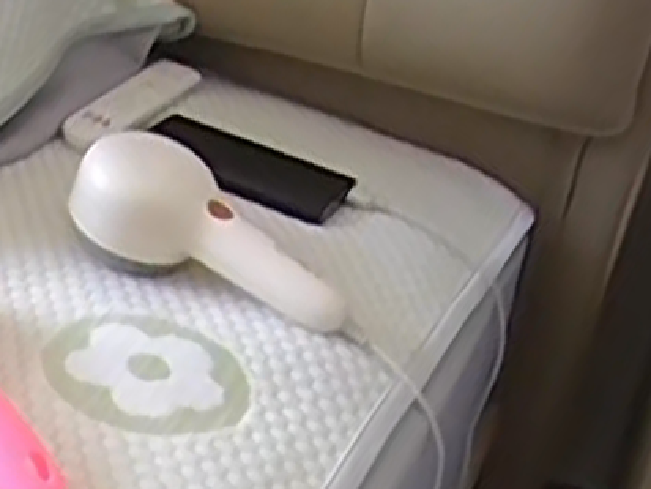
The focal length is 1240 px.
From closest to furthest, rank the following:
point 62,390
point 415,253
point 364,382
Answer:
point 62,390
point 364,382
point 415,253

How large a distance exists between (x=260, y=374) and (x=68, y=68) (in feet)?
1.19

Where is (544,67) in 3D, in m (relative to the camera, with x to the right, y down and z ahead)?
(0.178, -0.145, 1.036)

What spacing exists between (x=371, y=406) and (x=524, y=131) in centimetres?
35.7

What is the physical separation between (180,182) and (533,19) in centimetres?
39.4

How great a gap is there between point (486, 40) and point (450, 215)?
0.688ft

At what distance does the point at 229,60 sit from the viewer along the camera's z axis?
1.01 meters

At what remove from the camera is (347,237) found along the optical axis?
80.4 centimetres

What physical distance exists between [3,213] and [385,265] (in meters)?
0.24

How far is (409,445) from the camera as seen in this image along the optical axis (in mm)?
678

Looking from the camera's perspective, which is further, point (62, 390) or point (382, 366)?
point (382, 366)

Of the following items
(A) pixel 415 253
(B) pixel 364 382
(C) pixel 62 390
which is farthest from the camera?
(A) pixel 415 253

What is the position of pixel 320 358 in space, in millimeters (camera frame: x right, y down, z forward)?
(-3, 61, 669)

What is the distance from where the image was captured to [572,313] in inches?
44.88

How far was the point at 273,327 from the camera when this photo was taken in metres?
0.68

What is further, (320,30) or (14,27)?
(320,30)

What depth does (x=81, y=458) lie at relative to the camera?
55.3 centimetres

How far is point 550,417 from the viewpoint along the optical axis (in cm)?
122.7

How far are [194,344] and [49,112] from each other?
29.0 cm

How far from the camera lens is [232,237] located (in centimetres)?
69.3

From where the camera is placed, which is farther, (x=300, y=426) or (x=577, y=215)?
(x=577, y=215)

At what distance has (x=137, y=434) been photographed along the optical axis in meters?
0.57

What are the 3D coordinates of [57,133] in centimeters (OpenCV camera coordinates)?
(-18.8, -7.8, 86.0)
